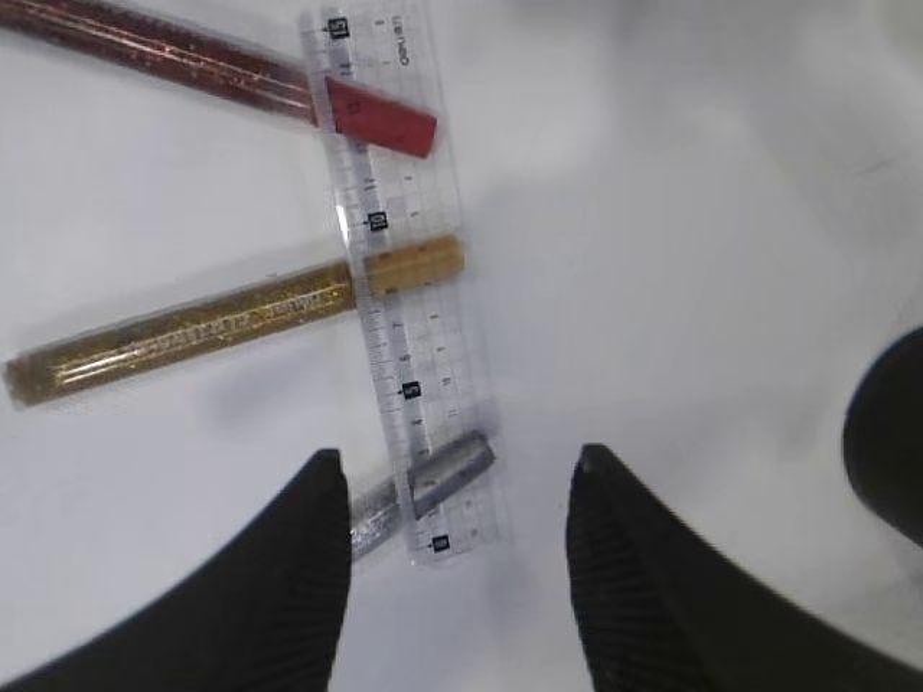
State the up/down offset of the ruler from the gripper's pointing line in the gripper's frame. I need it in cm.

Up: 1.8 centimeters.

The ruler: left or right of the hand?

Left.

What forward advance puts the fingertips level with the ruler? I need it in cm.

10.8 centimeters.

